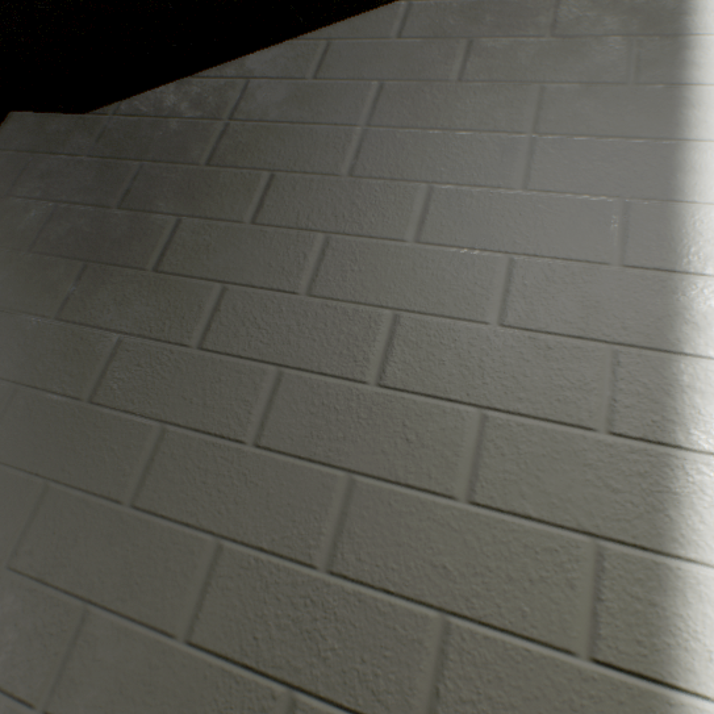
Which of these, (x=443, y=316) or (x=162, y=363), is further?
(x=162, y=363)

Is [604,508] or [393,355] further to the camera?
[393,355]

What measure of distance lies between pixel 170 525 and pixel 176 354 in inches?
13.7

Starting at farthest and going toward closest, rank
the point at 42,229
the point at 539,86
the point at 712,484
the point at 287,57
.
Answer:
1. the point at 287,57
2. the point at 42,229
3. the point at 539,86
4. the point at 712,484

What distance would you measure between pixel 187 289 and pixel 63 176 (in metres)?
0.62

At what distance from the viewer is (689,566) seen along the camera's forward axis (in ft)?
2.00

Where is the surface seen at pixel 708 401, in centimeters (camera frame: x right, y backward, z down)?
(58, -69, 7)

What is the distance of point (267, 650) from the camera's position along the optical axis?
0.66 m

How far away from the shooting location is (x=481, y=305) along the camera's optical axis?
0.83 metres

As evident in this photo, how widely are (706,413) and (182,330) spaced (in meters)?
1.00

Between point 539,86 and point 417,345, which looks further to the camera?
point 539,86

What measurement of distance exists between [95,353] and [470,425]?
0.83 m

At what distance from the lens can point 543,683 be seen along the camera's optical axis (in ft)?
1.92

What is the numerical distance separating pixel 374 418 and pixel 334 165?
65cm

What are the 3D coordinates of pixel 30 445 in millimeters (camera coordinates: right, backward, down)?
(-689, -886, 186)

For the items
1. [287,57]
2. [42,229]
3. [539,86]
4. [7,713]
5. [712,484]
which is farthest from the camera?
[287,57]

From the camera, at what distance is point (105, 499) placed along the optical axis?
2.65 feet

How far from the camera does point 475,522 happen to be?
0.68 meters

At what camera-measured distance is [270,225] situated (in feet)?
3.30

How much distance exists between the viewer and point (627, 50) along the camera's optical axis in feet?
3.35

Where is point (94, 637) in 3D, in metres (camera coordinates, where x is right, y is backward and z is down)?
(-0.45, -0.71, 0.48)

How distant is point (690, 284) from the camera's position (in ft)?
2.54

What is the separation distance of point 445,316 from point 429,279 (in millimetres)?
92
